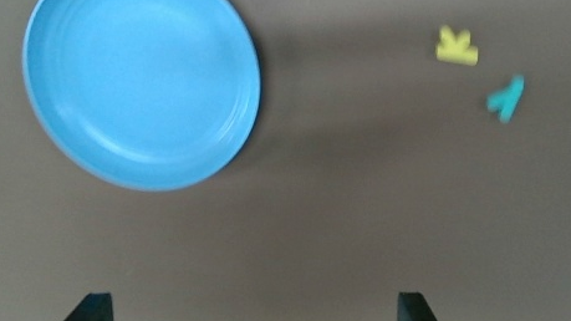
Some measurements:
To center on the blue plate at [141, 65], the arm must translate left.
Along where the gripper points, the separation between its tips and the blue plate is 25.2 centimeters.
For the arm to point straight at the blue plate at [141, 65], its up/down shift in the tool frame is 8.8 centimeters up.
